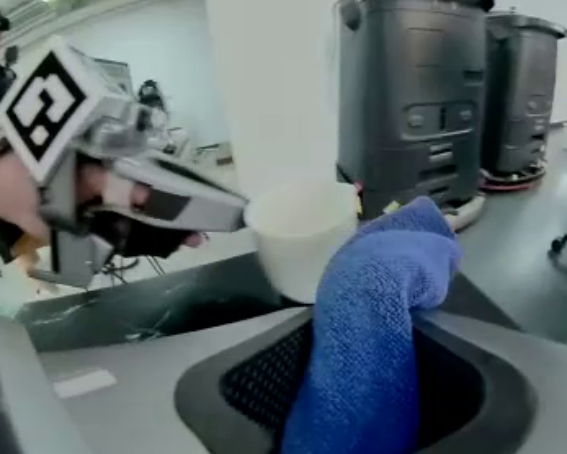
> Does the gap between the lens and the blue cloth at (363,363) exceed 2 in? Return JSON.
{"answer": true}
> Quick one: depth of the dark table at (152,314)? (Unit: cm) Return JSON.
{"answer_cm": 22.9}
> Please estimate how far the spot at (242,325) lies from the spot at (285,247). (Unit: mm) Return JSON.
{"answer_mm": 67}
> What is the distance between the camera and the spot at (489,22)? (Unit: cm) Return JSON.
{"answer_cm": 67.2}
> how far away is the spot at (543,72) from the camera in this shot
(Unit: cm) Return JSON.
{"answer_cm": 65.9}
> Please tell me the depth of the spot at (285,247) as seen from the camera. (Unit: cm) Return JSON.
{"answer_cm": 15.6}
